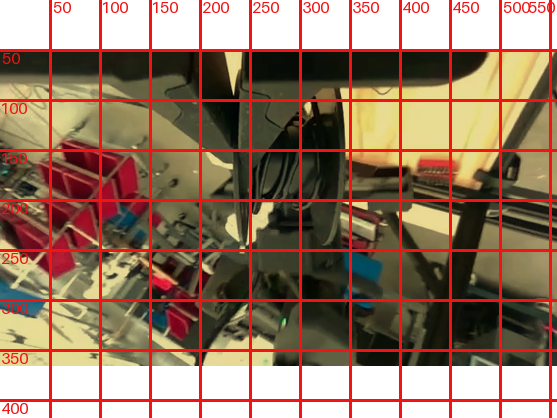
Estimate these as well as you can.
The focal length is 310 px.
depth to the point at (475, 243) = 0.55 meters
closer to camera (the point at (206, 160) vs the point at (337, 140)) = the point at (337, 140)
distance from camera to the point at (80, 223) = 2.80 meters
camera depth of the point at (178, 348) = 4.92 meters
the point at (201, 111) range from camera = 0.07 meters
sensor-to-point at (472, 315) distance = 2.29 meters
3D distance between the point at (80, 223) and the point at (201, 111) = 3.29 meters
